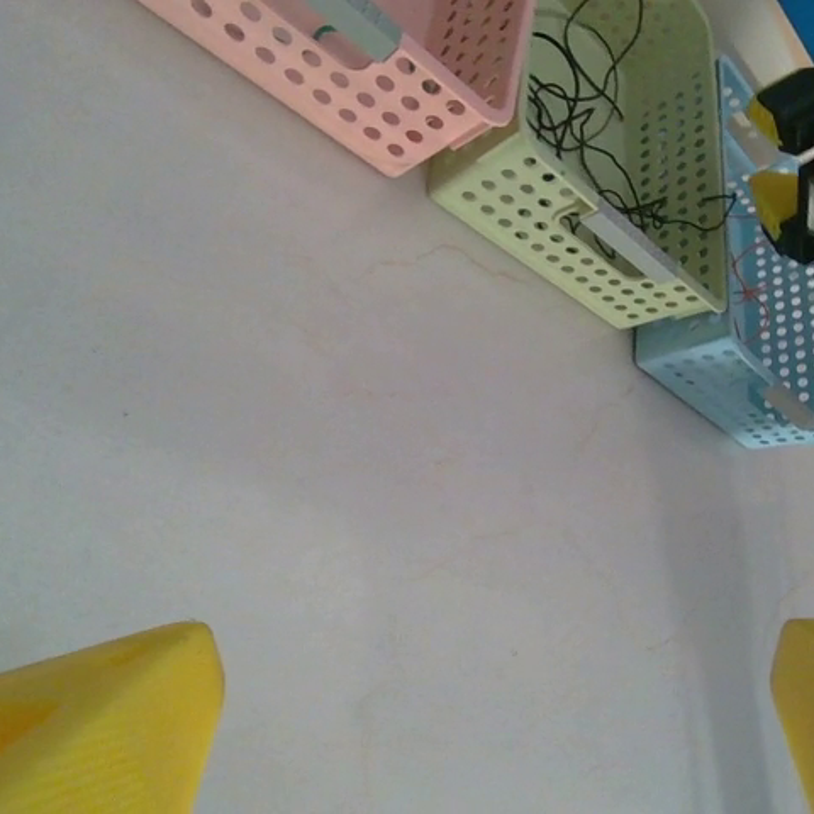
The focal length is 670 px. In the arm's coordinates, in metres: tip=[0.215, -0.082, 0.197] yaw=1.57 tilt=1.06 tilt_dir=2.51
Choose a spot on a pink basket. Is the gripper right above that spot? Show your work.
Pink basket: pixel (441, 83)
Going straight down, the gripper lands at: (85, 647)
Offset right in the image ~ 0.074 m
Offset up in the image ~ 0.225 m
Image right, in the arm's axes = (cos(yaw), sin(yaw)) = (cos(1.57), sin(1.57)) = (0.001, 1.000)
Image up, in the arm's axes = (-sin(yaw), cos(yaw)) = (-1.000, 0.001)
Move = offset right * image right + offset up * image up = 0.074 * (0.001, 1.000) + 0.225 * (-1.000, 0.001) = (-0.225, 0.074) m
Target = tip + move = (0.215, -0.082) + (-0.225, 0.074) = (-0.010, -0.008) m
Length of the move = sqrt((-0.225)**2 + 0.074**2) = 0.237 m
Lined up (within 0.02 m)? 0.237 >= 0.02, so no
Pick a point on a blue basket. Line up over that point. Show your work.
Blue basket: pixel (753, 365)
Going straight down, the gripper lands at: (85, 647)
Offset right in the image ~ 0.358 m
Offset up in the image ~ 0.177 m
Image right, in the arm's axes = (cos(yaw), sin(yaw)) = (cos(1.57), sin(1.57)) = (0.001, 1.000)
Image up, in the arm's axes = (-sin(yaw), cos(yaw)) = (-1.000, 0.001)
Move = offset right * image right + offset up * image up = 0.358 * (0.001, 1.000) + 0.177 * (-1.000, 0.001) = (-0.177, 0.358) m
Target = tip + move = (0.215, -0.082) + (-0.177, 0.358) = (0.038, 0.276) m
Length of the move = sqrt((-0.177)**2 + 0.358**2) = 0.399 m
Lined up before moving (within 0.02 m)? 0.399 >= 0.02, so no
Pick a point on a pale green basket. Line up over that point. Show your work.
Pale green basket: pixel (506, 185)
Going straight down, the gripper lands at: (85, 647)
Offset right in the image ~ 0.150 m
Offset up in the image ~ 0.232 m
Image right, in the arm's axes = (cos(yaw), sin(yaw)) = (cos(1.57), sin(1.57)) = (0.001, 1.000)
Image up, in the arm's axes = (-sin(yaw), cos(yaw)) = (-1.000, 0.001)
Move = offset right * image right + offset up * image up = 0.150 * (0.001, 1.000) + 0.232 * (-1.000, 0.001) = (-0.232, 0.150) m
Target = tip + move = (0.215, -0.082) + (-0.232, 0.150) = (-0.017, 0.068) m
Length of the move = sqrt((-0.232)**2 + 0.150**2) = 0.276 m
Lined up before moving (within 0.02 m)? 0.276 >= 0.02, so no
